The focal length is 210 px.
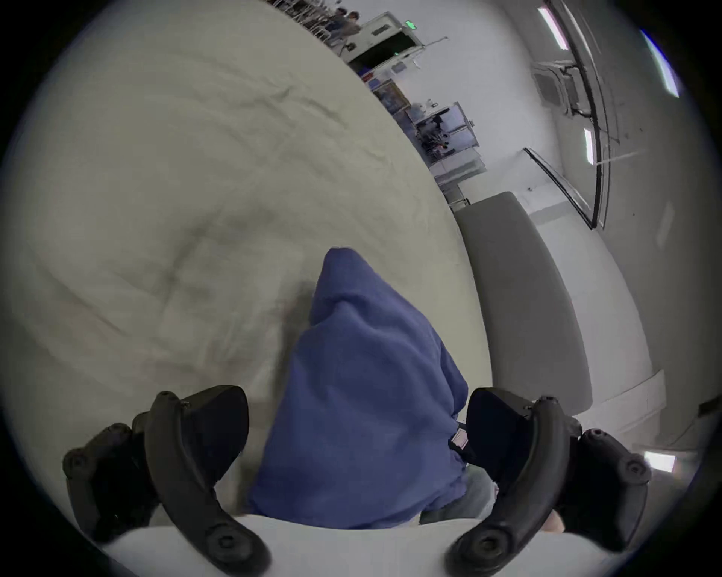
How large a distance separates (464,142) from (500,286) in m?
7.53

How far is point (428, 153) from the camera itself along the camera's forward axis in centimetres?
650.9

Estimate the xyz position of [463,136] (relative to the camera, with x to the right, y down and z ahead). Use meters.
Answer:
(3.502, -5.259, 5.558)

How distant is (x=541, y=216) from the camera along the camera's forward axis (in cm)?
579.8

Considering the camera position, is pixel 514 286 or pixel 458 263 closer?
pixel 458 263

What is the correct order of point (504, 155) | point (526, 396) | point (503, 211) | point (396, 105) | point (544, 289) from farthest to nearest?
point (504, 155), point (396, 105), point (503, 211), point (544, 289), point (526, 396)

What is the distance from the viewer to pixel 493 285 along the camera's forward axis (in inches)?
41.26

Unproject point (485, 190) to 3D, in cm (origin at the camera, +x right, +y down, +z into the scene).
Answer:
(483.4, -385.6, 684.3)

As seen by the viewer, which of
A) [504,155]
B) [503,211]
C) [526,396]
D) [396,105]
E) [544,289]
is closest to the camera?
[526,396]

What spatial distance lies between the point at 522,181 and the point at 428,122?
430.3cm

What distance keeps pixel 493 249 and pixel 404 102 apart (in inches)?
236.03

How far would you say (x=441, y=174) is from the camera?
19.146 feet

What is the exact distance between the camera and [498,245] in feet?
3.69

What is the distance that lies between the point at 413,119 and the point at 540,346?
22.143 ft

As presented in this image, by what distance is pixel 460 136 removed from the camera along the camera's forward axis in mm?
5594

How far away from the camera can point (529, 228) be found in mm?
1018

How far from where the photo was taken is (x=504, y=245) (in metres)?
1.10

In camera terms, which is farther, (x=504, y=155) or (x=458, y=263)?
(x=504, y=155)

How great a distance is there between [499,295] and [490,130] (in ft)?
24.52

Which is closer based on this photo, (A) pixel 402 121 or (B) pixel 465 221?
(B) pixel 465 221

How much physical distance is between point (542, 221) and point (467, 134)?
428.2 centimetres

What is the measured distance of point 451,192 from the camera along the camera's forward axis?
6.70 meters

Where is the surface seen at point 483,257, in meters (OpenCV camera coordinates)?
(0.751, -0.199, 1.167)
